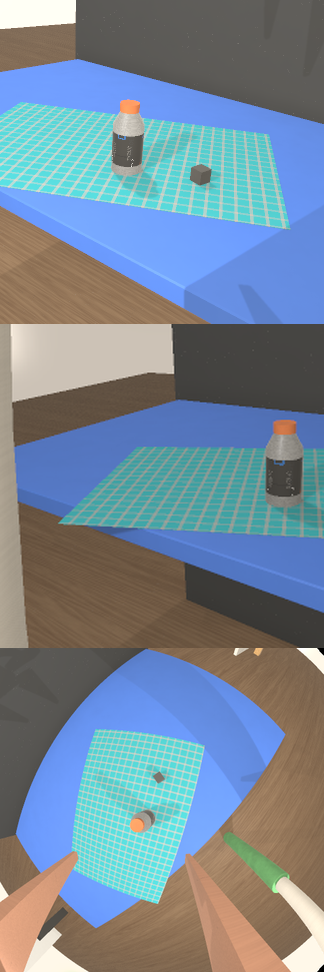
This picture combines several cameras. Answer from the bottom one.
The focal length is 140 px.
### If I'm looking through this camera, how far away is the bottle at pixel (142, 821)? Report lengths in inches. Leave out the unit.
12

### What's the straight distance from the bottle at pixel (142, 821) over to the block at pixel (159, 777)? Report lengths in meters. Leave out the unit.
0.14

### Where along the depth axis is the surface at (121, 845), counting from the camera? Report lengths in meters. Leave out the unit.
0.43

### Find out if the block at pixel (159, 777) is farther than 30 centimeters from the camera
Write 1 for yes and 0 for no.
1

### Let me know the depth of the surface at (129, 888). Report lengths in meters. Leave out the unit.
0.44

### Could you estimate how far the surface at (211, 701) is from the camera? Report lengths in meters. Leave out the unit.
0.36

